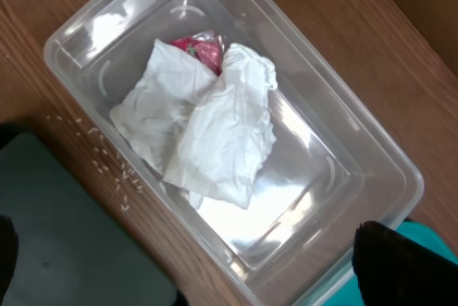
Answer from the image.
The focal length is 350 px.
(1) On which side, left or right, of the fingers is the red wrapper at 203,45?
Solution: right
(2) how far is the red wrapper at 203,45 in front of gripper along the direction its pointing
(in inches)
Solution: 12
